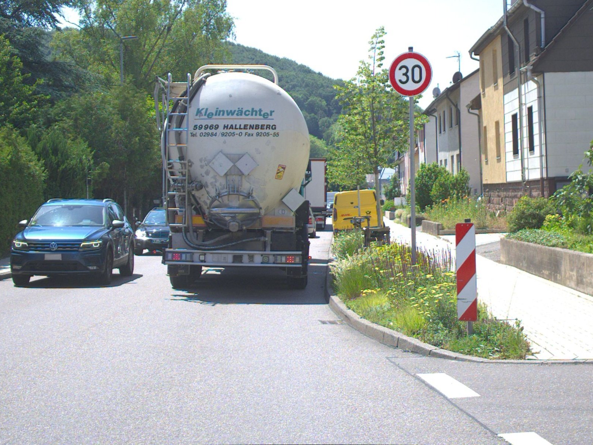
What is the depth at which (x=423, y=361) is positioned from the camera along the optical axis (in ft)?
41.6

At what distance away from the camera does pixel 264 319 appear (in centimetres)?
1735

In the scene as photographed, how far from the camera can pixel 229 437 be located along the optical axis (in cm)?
832

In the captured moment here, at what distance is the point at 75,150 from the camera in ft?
141

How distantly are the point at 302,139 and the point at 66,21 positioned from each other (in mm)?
38207

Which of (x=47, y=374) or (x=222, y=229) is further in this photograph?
(x=222, y=229)

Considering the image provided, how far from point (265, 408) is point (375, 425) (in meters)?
1.09

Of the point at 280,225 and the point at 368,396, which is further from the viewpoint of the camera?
the point at 280,225

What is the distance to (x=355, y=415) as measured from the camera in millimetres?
9138

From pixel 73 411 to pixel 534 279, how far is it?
48.3ft

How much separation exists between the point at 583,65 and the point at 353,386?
2878cm

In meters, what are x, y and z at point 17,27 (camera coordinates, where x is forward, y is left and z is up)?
(53.39, 11.73, 8.11)

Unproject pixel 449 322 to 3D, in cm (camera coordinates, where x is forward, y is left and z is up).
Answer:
(1322, -159, -104)

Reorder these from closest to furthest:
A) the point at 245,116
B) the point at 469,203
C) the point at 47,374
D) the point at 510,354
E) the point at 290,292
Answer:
the point at 47,374 < the point at 510,354 < the point at 245,116 < the point at 290,292 < the point at 469,203

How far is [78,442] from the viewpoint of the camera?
818cm

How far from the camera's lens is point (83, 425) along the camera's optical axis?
8.81 m

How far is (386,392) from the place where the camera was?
1032cm

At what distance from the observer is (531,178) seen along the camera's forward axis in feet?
143

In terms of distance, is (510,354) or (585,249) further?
(585,249)

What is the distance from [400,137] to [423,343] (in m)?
12.2

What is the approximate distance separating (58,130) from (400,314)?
37300mm

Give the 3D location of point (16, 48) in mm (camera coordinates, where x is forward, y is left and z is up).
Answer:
(51701, 11373, 7033)

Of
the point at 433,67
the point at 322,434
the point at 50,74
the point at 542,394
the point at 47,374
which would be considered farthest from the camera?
the point at 50,74
